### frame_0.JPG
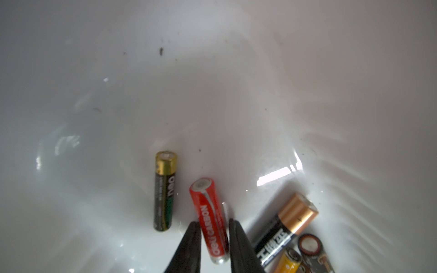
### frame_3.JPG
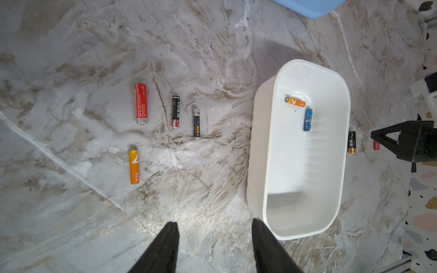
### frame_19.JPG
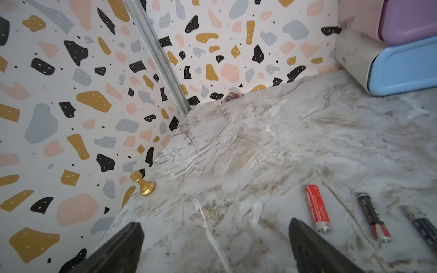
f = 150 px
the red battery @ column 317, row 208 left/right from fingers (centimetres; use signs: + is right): 11
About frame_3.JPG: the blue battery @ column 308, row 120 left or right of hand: right
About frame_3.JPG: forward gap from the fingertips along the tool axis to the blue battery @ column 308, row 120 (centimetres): 22
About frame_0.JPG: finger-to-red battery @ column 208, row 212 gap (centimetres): 2
